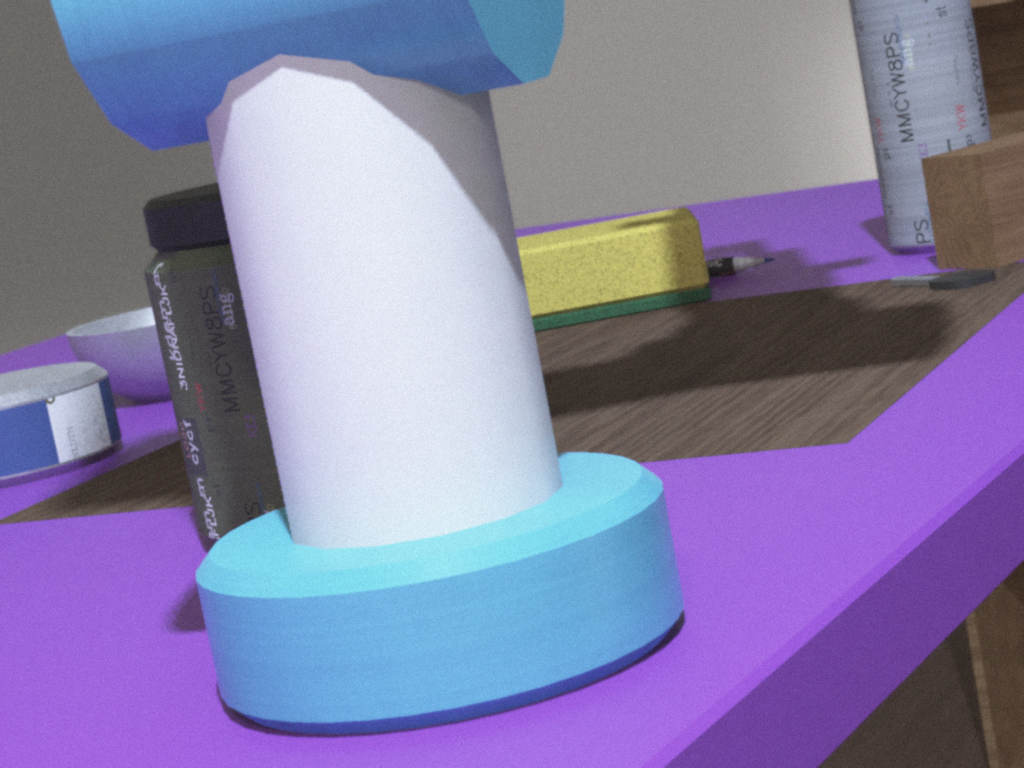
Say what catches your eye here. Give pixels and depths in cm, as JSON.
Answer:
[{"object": "key", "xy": [948, 280], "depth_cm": 93.9}]

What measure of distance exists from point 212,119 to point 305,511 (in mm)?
86

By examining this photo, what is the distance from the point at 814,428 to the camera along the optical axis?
0.711 meters

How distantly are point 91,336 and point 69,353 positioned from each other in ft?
1.002

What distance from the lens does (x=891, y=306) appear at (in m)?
0.923

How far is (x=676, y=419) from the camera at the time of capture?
769 millimetres

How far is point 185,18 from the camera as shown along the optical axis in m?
0.477

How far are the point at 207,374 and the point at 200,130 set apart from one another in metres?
0.171

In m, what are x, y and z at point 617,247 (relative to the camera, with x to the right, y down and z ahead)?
(0.047, -0.060, 1.036)

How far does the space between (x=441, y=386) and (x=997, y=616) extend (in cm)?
204.3

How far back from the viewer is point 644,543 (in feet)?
1.637

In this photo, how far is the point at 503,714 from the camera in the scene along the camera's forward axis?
479mm

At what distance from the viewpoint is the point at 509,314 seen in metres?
0.501

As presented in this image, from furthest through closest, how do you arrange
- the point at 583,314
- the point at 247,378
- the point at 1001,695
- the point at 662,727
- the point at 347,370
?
the point at 1001,695 → the point at 583,314 → the point at 247,378 → the point at 347,370 → the point at 662,727

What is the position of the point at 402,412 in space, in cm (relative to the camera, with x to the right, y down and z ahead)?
(-2.3, 0.6, 49.0)

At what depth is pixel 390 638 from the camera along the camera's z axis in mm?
475

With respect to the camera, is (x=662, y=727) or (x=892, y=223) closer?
(x=662, y=727)

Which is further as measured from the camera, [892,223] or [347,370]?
[892,223]
